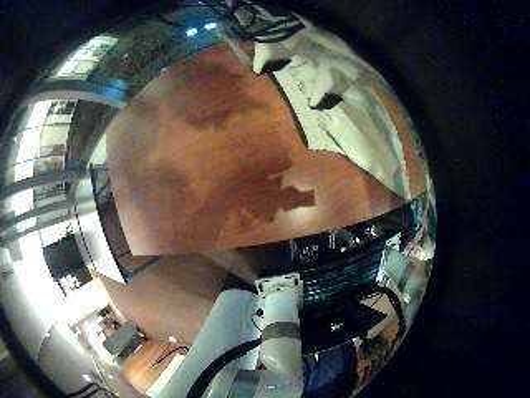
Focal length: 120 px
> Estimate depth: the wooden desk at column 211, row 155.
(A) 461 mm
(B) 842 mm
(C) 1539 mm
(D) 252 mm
(D) 252 mm
